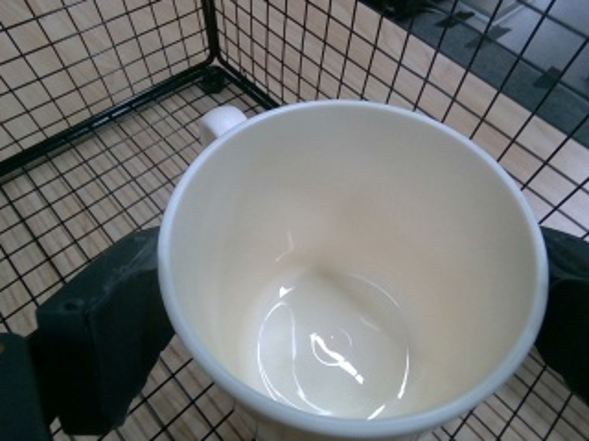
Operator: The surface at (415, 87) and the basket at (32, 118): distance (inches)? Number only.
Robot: 8.8
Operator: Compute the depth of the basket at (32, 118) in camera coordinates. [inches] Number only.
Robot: 8.5
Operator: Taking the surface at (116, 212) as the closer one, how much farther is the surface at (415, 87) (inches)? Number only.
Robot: 2.3
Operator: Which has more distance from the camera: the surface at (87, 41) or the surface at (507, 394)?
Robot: surface at (87, 41)
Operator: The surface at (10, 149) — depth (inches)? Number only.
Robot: 8.6
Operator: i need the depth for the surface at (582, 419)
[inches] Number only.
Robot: 6.2
